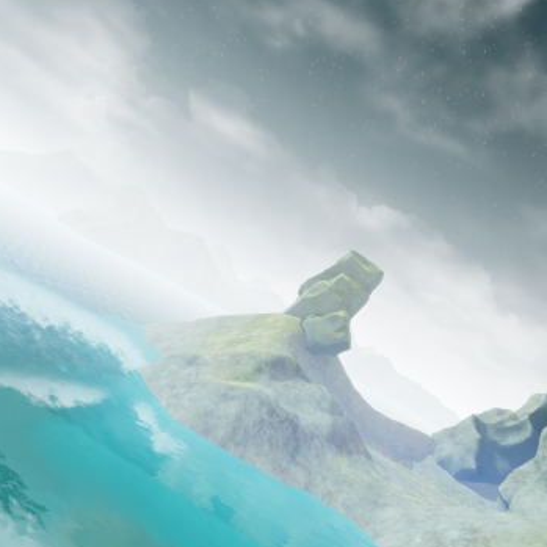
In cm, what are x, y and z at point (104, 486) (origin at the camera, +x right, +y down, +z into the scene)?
(-1120, 1432, 3456)

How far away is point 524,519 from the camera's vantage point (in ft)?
125

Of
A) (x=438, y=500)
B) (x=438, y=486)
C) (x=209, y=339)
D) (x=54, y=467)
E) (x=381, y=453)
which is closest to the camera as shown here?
(x=54, y=467)

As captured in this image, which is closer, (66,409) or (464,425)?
(66,409)

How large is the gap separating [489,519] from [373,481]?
9.83 metres

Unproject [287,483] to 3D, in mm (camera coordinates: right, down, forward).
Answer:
(1248, 16793, 40387)

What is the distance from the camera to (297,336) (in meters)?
68.2

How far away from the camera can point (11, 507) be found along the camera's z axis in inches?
1231

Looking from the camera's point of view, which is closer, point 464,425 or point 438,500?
point 438,500

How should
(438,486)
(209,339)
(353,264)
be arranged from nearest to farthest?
(438,486) → (209,339) → (353,264)

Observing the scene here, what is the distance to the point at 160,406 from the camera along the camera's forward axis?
1711 inches

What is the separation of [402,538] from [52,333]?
50.6 meters

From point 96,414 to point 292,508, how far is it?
57.5 ft

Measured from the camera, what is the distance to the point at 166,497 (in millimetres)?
34475

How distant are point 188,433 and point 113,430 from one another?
19.0ft

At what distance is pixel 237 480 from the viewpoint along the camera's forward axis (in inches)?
1503

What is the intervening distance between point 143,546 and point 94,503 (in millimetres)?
4559

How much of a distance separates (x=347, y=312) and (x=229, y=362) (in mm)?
27317

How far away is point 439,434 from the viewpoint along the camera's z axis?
65630mm

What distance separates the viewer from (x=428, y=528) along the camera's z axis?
37452 mm

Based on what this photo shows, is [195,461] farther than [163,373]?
No

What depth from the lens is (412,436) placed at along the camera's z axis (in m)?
69.2

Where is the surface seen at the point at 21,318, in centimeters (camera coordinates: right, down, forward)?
(-3319, 616, 6833)
